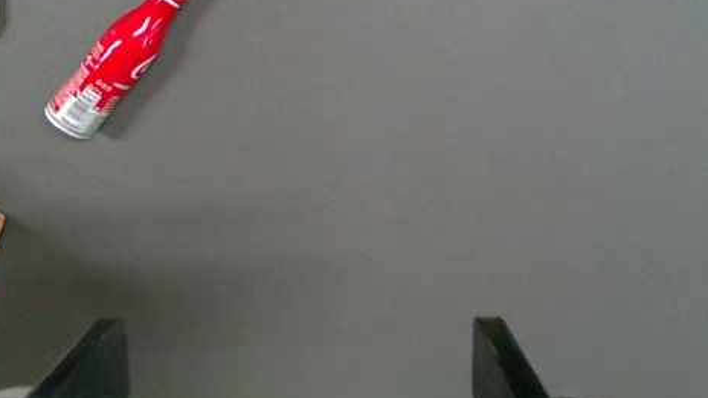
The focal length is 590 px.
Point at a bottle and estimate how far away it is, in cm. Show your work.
Position in the image: (125, 51)
Edge pixels: (100, 39), (143, 73)
Apparent size = √((143 - 100)² + (73 - 39)²) = 55 px
Actual size ≈ 5.1 cm
Distance = focal length · actual size / apparent size = 590 · 5.1 / 55 = 54.7 cm
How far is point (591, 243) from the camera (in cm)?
63.5
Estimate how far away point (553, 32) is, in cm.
60.0
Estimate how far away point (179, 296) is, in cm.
64.8
